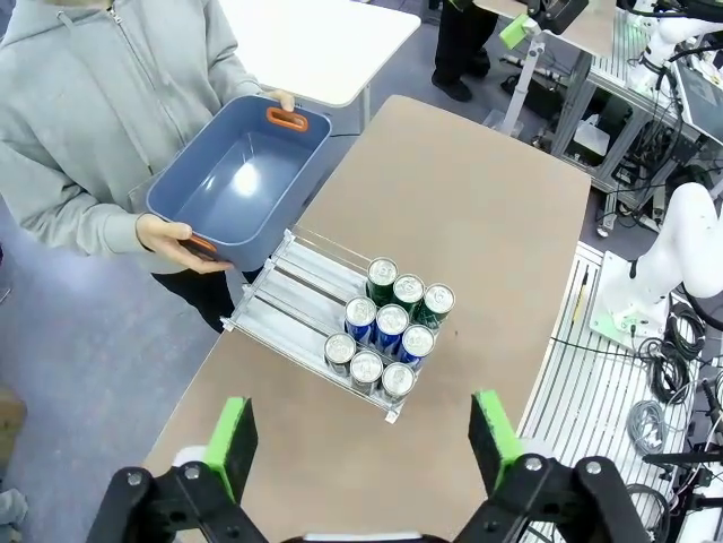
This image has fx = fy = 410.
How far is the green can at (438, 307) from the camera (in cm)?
65.0
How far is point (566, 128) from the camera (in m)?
1.761
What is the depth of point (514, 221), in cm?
89.0
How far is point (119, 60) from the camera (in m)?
0.450
